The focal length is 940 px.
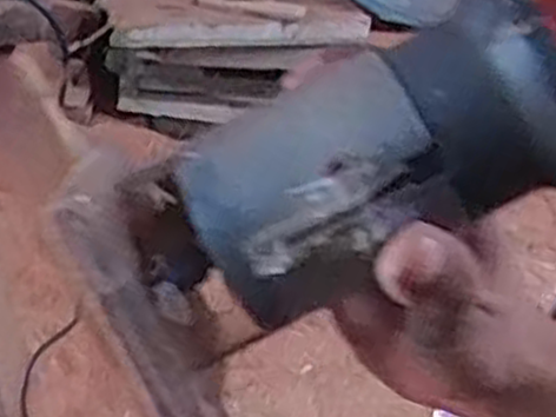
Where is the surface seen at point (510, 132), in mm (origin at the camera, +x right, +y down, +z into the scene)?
(71, -23, 287)

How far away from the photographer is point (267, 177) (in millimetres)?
287

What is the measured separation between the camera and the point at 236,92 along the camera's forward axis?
1.652m

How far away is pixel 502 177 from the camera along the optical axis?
0.975 feet

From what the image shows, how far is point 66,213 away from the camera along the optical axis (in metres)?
0.270

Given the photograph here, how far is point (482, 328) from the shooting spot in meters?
0.325

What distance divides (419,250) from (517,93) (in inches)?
2.20

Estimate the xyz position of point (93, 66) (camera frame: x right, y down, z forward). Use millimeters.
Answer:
(-315, -243, 1584)

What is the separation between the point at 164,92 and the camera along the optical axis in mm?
1634

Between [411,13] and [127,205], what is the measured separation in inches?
51.25

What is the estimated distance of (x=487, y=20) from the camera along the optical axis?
0.281 metres

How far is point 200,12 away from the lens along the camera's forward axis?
1546mm

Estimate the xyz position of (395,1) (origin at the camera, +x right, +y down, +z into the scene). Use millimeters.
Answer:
(195, -345, 1546)

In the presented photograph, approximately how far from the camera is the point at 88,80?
5.280 feet
